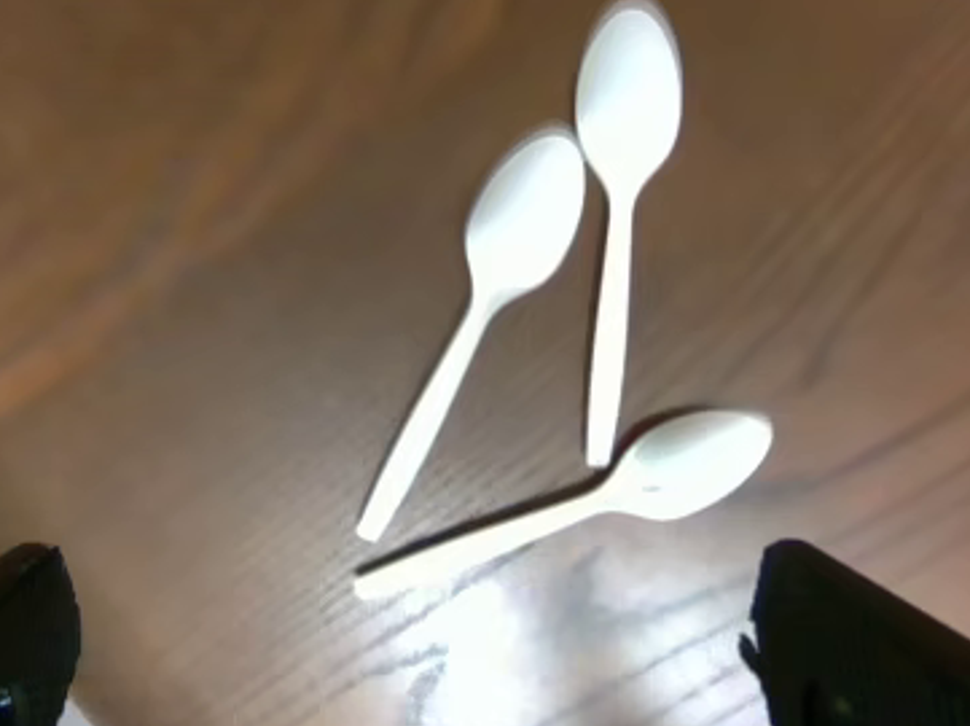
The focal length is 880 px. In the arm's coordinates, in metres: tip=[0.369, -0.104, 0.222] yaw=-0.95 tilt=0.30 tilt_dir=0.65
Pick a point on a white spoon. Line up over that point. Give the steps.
White spoon: at (630, 71)
Spot straight below the gripper: (406, 312)
Gap right in the image ≈ 0.078 m
Gap up in the image ≈ 0.087 m
Image right, in the arm's axes = (cos(yaw), sin(yaw)) = (cos(-0.95), sin(-0.95)) = (0.582, -0.813)
Image up, in the arm's axes = (-sin(yaw), cos(yaw)) = (0.813, 0.582)
Move = gap right · image right + gap up · image up = 0.078 · (0.582, -0.813) + 0.087 · (0.813, 0.582) = (0.116, -0.013) m
Target = tip + move = (0.369, -0.104) + (0.116, -0.013) = (0.485, -0.117) m
Distance to move = √(0.116² + (-0.013)²) = 0.117 m
Lined up to begin with (within 0.02 m)? 0.117 ≥ 0.02, so no
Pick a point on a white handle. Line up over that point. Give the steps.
White handle: at (415, 442)
Spot straight below the gripper: (406, 312)
Gap right in the image ≈ 0.004 m
Gap up in the image ≈ -0.050 m
Image right, in the arm's axes = (cos(yaw), sin(yaw)) = (cos(-0.95), sin(-0.95)) = (0.582, -0.813)
Image up, in the arm's axes = (-sin(yaw), cos(yaw)) = (0.813, 0.582)
Move = gap right · image right + gap up · image up = 0.004 · (0.582, -0.813) + (-0.050) · (0.813, 0.582) = (-0.038, -0.032) m
Target = tip + move = (0.369, -0.104) + (-0.038, -0.032) = (0.331, -0.136) m
Distance to move = √((-0.038)² + (-0.032)²) = 0.050 m
Lined up to begin with (within 0.02 m)? 0.050 ≥ 0.02, so no
